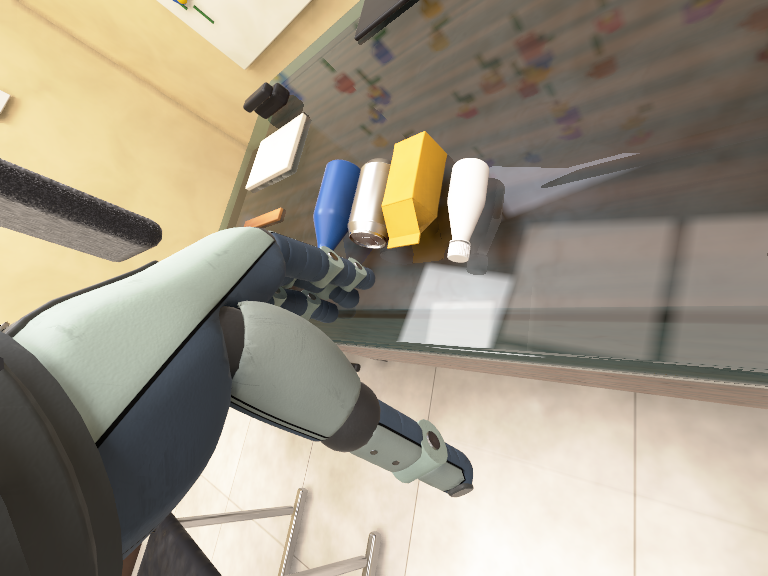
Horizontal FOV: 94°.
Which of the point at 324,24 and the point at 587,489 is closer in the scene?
the point at 587,489

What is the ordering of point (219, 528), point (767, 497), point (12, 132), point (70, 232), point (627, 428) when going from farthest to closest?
point (12, 132) → point (219, 528) → point (70, 232) → point (627, 428) → point (767, 497)

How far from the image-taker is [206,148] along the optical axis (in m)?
2.874

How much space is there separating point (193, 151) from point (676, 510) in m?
3.337

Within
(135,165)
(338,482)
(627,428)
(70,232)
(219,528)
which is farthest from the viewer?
(135,165)

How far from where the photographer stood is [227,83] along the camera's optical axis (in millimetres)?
2443

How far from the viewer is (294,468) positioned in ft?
5.332

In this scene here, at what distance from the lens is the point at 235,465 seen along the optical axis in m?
1.957

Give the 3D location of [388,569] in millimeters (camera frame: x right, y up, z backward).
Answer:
(15, -922, -1161)

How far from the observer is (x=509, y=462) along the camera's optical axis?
3.342ft

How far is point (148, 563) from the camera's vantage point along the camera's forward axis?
3.530 feet

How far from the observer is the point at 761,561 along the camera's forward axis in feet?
2.188

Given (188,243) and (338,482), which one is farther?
(188,243)

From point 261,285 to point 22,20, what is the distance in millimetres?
3369

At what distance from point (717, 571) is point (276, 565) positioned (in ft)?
4.945

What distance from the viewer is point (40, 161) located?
7.095ft

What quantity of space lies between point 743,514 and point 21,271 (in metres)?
3.203

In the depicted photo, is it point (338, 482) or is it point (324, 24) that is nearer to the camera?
point (338, 482)

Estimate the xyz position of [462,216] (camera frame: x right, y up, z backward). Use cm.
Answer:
(8.8, 8.1, -39.9)

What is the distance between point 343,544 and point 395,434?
152.2 cm

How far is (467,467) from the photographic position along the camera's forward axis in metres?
0.116

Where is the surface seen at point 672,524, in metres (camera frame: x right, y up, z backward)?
(0.619, -0.507, -0.760)

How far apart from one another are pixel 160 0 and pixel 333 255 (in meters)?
2.586
